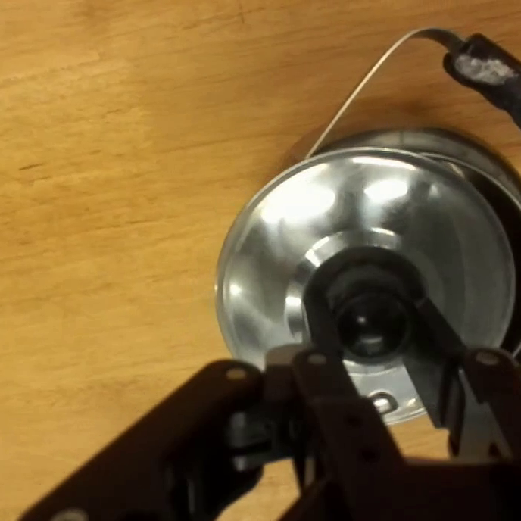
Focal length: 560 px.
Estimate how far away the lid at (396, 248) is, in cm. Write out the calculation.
Real span ≈ 9.1 cm
Opposite edges: (219, 263), (507, 240)
Apparent span = √((507 - 219)² + (263 - 240)²) = 289 px
Depth = focal length × real span / apparent span = 560 × 9.1 / 289 = 17.6 cm
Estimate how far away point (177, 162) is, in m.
0.249
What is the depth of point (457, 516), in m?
0.082
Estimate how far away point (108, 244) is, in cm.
26.5
